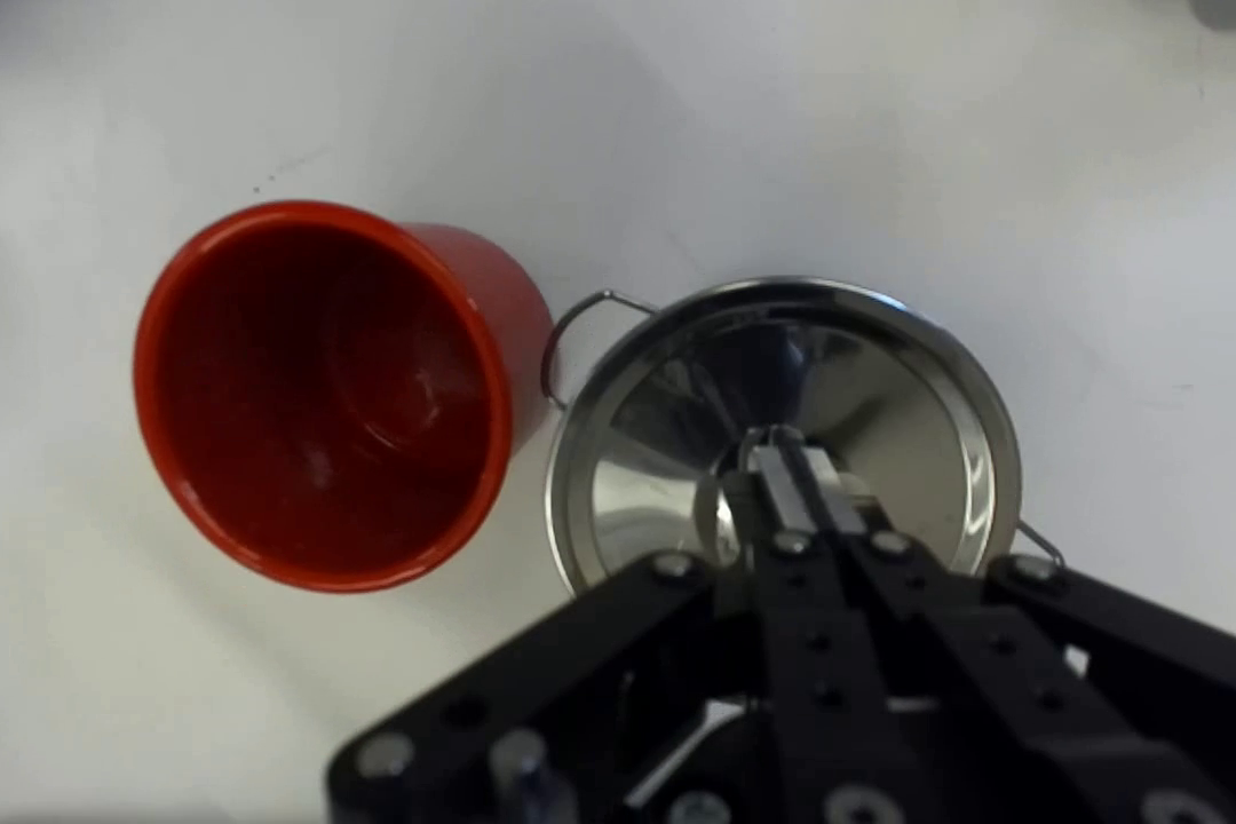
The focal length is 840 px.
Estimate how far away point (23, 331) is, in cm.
29.0
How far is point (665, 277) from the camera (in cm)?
25.2
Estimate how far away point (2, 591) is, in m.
0.319
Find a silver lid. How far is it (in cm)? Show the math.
Position in the image: (879, 396)
Edges: (551, 441), (1010, 418)
Apparent span = sqrt((1010 - 551)**2 + (441 - 418)**2) = 460 px
True span ~ 9.6 cm
Depth = focal length * true span / apparent span = 840 * 9.6 / 460 = 17.5 cm
